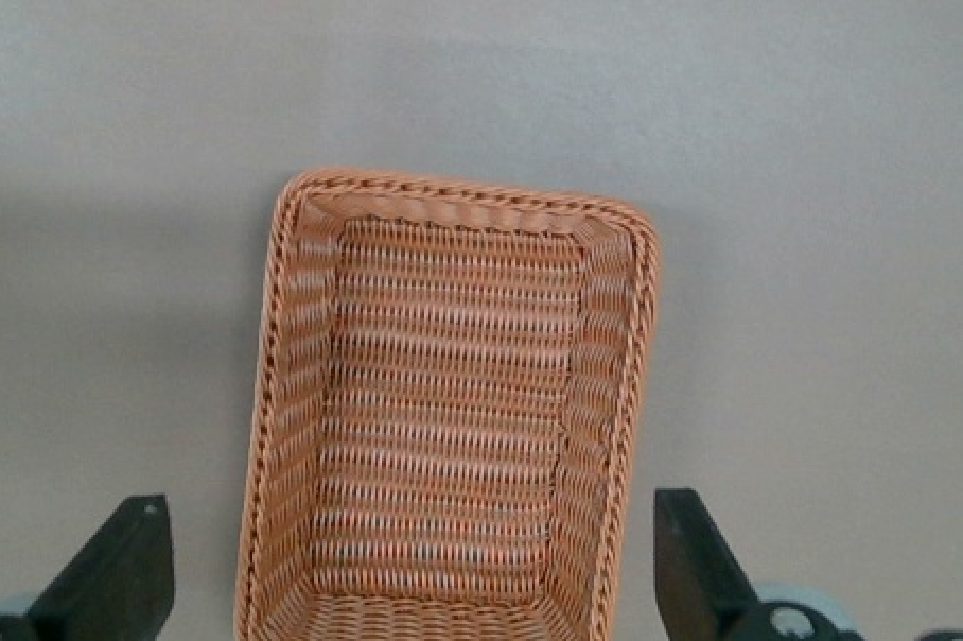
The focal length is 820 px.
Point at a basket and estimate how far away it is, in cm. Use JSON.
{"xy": [454, 330], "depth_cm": 57.0}
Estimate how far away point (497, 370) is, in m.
0.571
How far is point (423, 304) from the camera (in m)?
0.569
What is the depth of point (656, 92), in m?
0.562
